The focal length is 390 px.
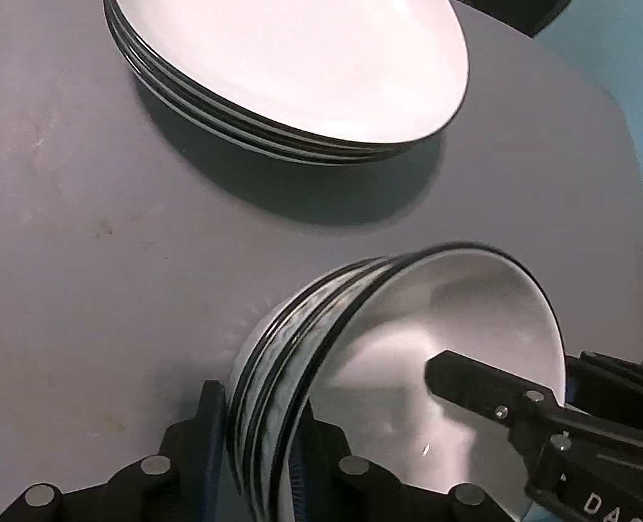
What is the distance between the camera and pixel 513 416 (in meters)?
0.097

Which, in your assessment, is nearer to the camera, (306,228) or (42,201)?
(42,201)

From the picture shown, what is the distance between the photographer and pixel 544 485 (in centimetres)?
7.3

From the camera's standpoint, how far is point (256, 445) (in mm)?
82

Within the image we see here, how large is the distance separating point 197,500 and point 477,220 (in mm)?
198

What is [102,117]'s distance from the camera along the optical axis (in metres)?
0.128

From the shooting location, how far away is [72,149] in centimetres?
12.2

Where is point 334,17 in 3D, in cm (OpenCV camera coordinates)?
(1.2, -12.0, 16.3)

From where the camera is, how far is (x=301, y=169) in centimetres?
16.3

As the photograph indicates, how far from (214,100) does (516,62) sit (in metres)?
0.270

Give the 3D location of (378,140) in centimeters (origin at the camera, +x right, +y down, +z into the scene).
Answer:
(2.1, -4.2, 13.0)

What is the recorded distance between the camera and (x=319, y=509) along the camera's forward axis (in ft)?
0.200

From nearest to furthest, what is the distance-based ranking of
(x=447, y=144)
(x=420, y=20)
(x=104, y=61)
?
(x=104, y=61) → (x=420, y=20) → (x=447, y=144)

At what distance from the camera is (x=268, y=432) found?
7.9cm

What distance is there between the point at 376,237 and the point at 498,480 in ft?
0.380

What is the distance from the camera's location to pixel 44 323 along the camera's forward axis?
4.47 inches

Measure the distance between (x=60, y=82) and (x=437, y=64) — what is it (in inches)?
6.58

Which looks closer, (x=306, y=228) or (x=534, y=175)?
(x=306, y=228)

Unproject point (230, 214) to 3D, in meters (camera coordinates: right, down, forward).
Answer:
(-0.035, -0.019, 0.148)

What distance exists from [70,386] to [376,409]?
11.9 cm

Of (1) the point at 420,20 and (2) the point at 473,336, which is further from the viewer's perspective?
(1) the point at 420,20

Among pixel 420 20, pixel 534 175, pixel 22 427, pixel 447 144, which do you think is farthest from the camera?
pixel 534 175
